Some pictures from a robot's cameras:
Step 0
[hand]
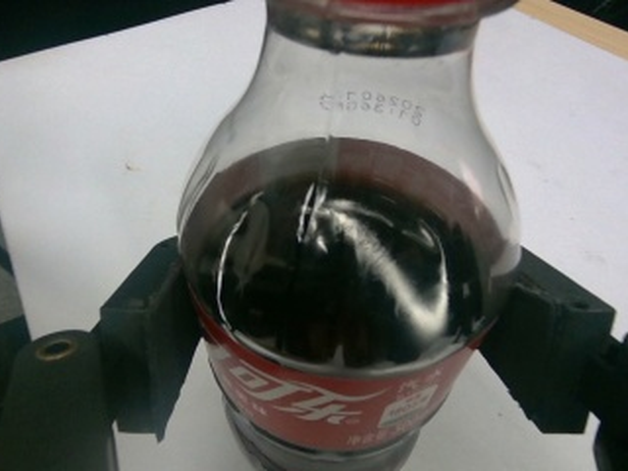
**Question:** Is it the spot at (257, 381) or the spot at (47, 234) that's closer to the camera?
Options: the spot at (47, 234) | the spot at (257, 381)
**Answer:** the spot at (257, 381)

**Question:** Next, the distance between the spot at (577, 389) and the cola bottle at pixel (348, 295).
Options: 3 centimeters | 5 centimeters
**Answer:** 5 centimeters

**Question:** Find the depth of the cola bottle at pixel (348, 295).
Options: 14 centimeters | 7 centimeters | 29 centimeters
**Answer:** 7 centimeters

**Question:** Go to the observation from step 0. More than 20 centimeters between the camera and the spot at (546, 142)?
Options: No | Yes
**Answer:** Yes

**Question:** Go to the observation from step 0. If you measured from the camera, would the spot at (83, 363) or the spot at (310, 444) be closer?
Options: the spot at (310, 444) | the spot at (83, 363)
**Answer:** the spot at (83, 363)

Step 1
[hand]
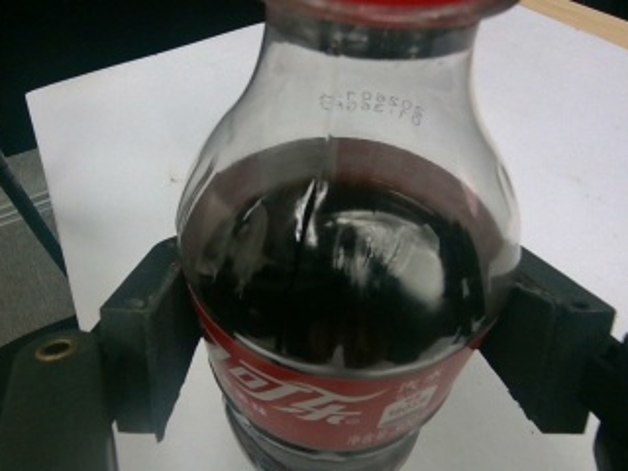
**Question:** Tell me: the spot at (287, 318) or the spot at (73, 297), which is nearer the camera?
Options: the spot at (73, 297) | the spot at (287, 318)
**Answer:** the spot at (287, 318)

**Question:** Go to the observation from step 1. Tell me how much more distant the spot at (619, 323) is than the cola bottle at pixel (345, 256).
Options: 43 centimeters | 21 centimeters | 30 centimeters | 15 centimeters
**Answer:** 15 centimeters

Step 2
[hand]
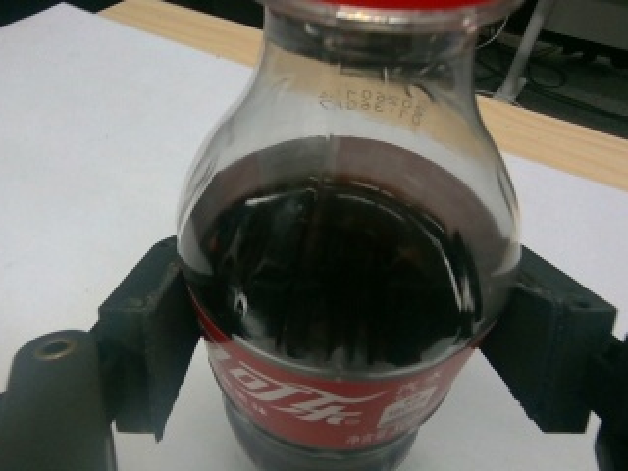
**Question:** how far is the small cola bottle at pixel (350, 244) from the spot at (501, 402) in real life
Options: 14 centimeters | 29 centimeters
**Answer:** 14 centimeters

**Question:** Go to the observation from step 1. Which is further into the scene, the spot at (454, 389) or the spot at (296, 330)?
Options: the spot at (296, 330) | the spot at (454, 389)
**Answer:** the spot at (454, 389)

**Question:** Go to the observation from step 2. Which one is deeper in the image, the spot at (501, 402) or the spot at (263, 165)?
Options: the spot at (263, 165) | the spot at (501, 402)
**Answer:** the spot at (501, 402)

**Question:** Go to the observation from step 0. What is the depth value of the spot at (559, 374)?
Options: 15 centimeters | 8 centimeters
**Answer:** 8 centimeters

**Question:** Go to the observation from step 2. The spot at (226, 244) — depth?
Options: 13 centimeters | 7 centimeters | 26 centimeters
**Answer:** 7 centimeters

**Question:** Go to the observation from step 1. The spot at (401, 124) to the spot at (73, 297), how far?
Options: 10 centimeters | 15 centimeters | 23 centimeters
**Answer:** 23 centimeters

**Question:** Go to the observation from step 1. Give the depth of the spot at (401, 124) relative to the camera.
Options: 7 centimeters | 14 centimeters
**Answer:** 7 centimeters

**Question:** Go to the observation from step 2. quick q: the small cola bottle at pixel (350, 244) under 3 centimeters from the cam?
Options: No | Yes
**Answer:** No

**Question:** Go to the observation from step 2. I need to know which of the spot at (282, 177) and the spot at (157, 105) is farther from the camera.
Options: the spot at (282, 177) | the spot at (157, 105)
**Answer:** the spot at (157, 105)

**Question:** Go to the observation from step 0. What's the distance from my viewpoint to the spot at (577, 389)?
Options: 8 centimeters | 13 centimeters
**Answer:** 8 centimeters

